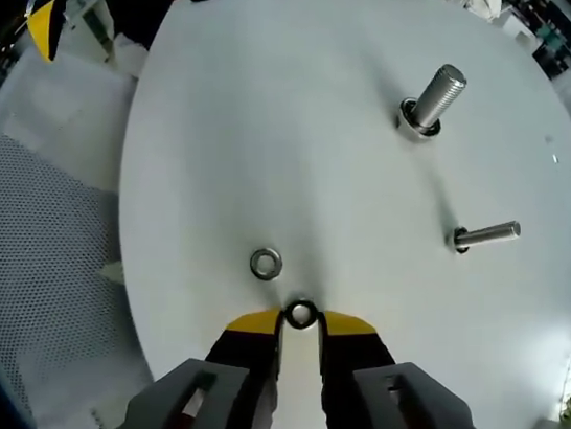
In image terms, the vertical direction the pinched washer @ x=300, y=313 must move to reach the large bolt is up.
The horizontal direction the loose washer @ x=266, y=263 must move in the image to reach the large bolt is right.
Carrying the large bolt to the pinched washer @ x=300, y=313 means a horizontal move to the left in the frame.
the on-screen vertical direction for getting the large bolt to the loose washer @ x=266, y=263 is down
